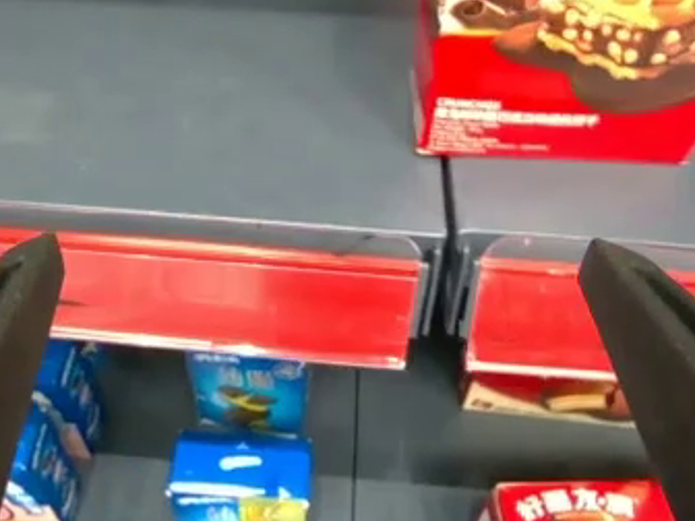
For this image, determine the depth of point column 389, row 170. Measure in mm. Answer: 246 millimeters
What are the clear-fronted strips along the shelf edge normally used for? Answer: They normally hold price tags or product labels.
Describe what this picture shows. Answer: Two dark gripper fingers reach toward grey store shelves with red edge strips, with red and blue packaged goods on the shelves.
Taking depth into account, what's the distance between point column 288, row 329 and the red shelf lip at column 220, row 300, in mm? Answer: 26 millimeters
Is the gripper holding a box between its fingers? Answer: No, there is nothing held between the gripper's fingers.
